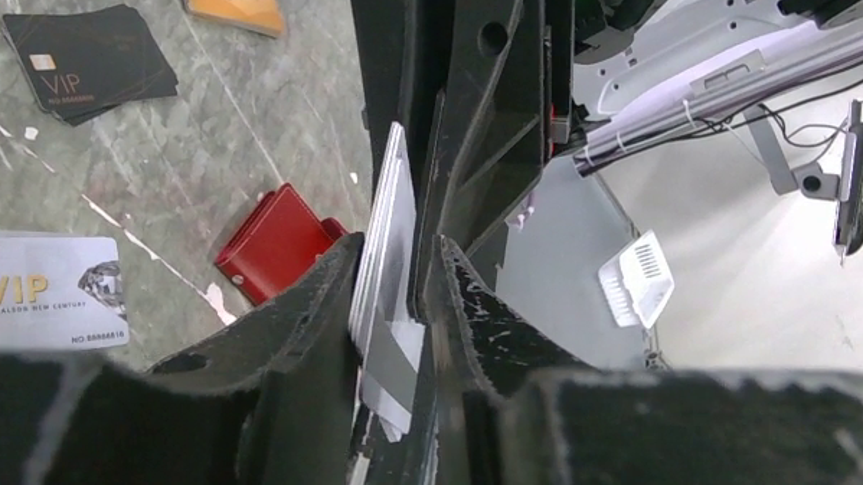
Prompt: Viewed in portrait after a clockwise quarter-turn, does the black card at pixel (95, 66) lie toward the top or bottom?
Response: top

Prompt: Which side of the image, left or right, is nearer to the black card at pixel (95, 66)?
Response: left

